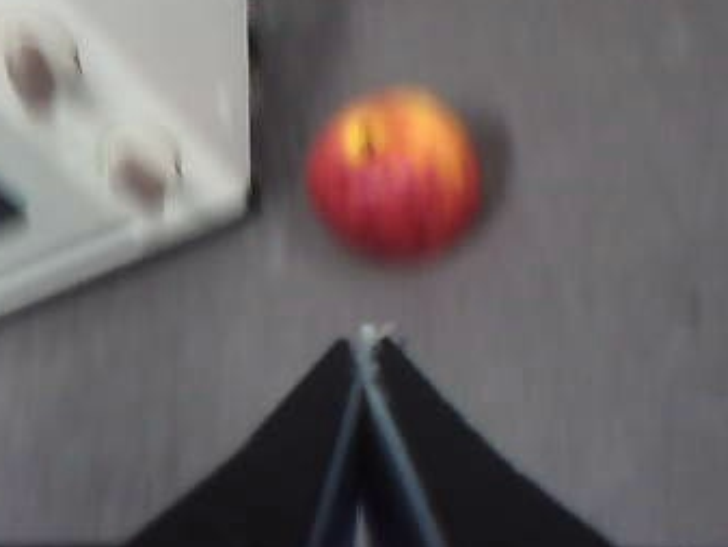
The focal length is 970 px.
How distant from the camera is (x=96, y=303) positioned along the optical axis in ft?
1.76

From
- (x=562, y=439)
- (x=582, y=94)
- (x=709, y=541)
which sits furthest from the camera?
(x=582, y=94)

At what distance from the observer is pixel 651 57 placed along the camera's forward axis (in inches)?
17.79

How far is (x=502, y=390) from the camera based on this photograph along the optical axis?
39.6 cm

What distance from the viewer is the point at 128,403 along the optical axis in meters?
0.48

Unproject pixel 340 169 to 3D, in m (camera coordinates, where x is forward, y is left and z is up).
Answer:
(0.416, 0.010, 0.045)

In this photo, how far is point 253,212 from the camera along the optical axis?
0.52m

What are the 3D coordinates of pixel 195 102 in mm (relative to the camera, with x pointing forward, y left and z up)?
(457, 80, 81)

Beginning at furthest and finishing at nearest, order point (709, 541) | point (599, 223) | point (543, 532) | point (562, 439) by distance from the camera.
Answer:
point (599, 223) → point (562, 439) → point (709, 541) → point (543, 532)

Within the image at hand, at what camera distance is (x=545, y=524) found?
0.09 metres

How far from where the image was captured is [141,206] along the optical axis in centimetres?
47.3

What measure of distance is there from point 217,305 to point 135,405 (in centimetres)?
6.1

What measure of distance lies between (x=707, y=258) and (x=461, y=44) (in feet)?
0.64

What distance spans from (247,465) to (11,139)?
38.0 centimetres

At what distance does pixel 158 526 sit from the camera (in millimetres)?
86

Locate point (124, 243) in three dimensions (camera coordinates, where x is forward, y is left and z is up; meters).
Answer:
(0.498, 0.122, 0.016)

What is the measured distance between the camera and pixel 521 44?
49.6 centimetres

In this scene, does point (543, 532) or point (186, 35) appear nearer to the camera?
point (543, 532)

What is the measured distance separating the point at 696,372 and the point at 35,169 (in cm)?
30.2

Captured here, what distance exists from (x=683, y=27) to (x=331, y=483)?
41.3cm

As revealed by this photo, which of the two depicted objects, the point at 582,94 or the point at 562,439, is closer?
the point at 562,439

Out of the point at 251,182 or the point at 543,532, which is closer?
the point at 543,532

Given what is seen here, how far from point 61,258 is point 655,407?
0.999 ft
